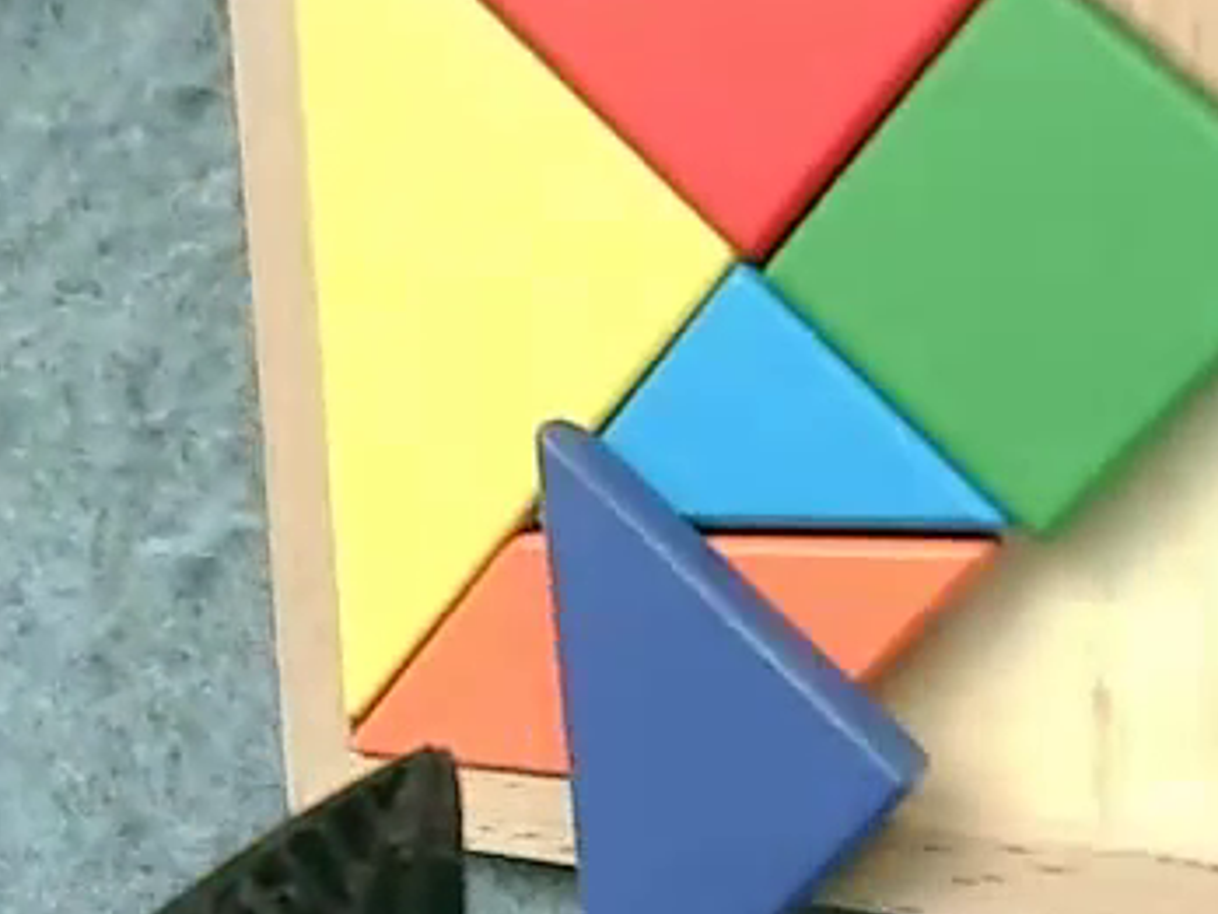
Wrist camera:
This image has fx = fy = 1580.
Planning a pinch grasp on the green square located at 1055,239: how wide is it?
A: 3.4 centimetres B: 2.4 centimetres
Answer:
A
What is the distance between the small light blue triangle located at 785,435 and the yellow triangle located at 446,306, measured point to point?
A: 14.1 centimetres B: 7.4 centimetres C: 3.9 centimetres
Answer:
C
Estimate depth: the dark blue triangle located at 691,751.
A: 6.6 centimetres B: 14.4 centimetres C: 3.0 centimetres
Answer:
B
